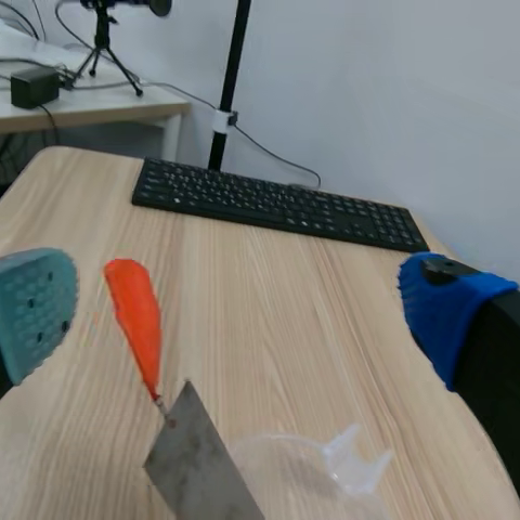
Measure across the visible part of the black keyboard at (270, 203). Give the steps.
True size ≈ 41.5 cm
Endpoints: (138, 181), (419, 229)
Apparent size = √((419 − 138)² + (229 − 181)²) = 285 px
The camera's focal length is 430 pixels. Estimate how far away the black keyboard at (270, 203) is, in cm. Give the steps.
Distance from the camera = focal length × true size / apparent size = 430 × 41.5 / 285 = 62.6 cm
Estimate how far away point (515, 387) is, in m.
0.078
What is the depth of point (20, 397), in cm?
28.6
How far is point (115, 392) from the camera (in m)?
0.308
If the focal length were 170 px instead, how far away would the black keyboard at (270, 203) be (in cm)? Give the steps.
Distance from the camera = focal length × true size / apparent size = 170 × 41.5 / 285 = 24.8 cm
